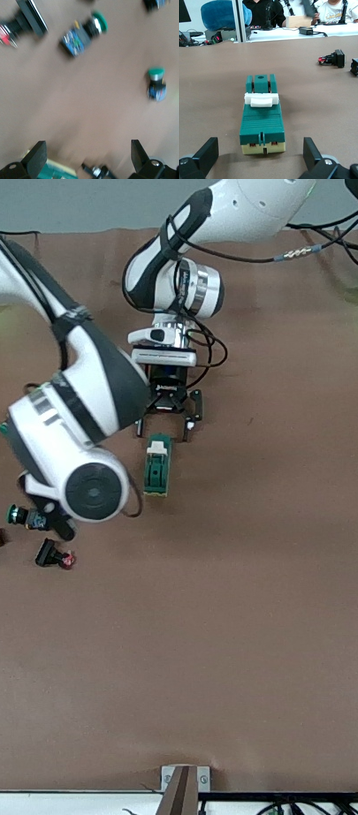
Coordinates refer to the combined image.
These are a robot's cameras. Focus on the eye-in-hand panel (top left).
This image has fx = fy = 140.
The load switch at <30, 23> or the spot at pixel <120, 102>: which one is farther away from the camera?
the spot at pixel <120, 102>
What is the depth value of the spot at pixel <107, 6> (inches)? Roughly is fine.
10 in
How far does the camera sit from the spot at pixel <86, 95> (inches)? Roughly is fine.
11 in
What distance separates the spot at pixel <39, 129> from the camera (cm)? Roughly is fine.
26 cm
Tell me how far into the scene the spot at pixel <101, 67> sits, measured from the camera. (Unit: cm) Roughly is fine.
29 cm
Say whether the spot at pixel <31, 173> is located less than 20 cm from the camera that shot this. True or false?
true
